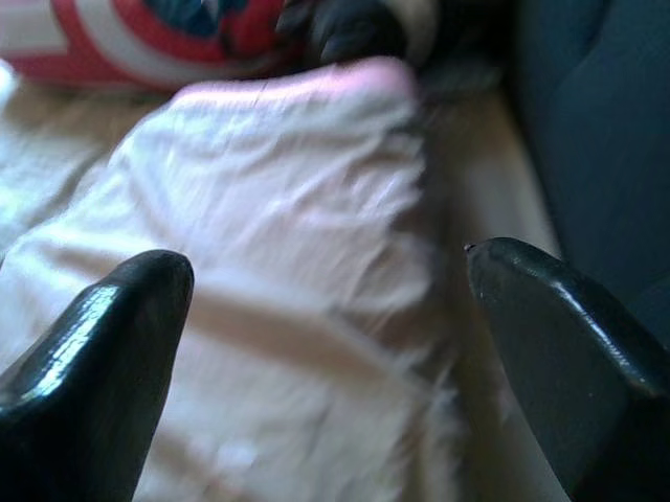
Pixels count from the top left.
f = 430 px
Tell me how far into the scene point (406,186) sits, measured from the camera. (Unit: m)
0.367 meters or so.
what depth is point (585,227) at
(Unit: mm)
Around 377 millimeters.
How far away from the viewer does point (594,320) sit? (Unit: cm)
Somewhere near 6.4 centimeters.
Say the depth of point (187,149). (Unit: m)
0.472 meters or so.
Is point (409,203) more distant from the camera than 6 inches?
Yes
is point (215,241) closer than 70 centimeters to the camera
Yes
